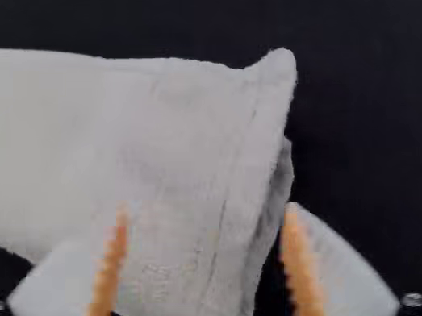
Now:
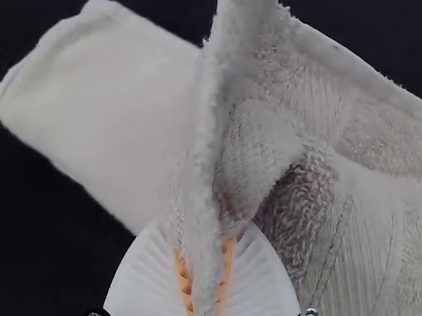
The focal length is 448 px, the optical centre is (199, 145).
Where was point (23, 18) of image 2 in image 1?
out of view
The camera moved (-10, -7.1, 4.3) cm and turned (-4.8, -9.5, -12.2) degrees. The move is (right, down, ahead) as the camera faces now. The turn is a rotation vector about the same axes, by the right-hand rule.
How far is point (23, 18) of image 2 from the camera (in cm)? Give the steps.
In image 1: out of view, so can't triangulate
Estimated depth ≈ 36.0 cm
